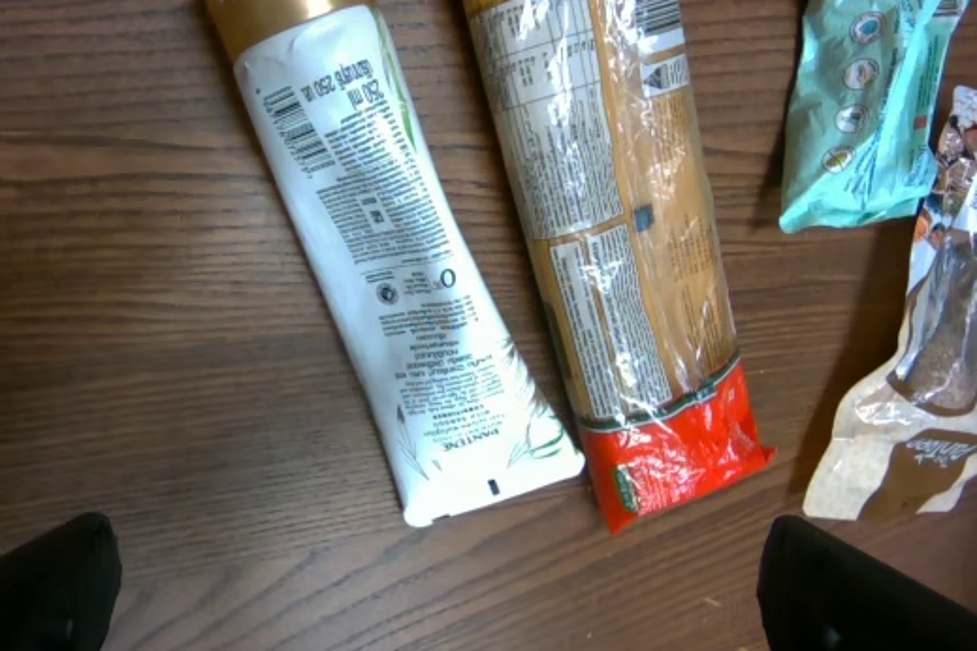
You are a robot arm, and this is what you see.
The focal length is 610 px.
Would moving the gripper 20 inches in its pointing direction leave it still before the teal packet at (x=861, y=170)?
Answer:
No.
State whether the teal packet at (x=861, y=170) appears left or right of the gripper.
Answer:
Right.
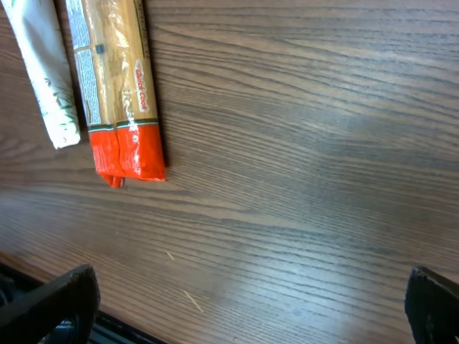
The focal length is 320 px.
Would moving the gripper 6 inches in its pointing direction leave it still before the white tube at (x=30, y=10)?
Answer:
Yes.
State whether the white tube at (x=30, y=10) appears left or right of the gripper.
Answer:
Left.
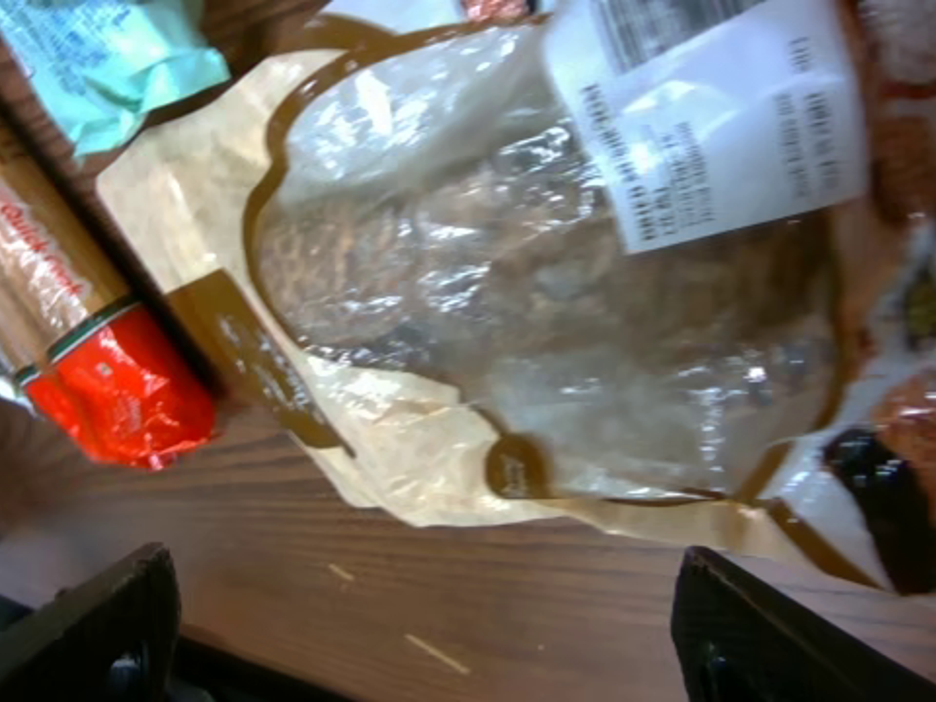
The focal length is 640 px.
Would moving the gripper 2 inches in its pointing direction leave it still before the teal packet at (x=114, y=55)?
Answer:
Yes.
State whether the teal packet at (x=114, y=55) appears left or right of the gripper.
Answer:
Left.
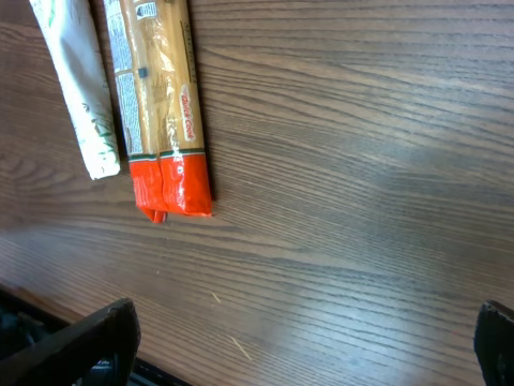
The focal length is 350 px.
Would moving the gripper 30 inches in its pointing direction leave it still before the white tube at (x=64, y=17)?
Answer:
No.
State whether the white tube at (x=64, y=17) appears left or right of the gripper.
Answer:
Left.
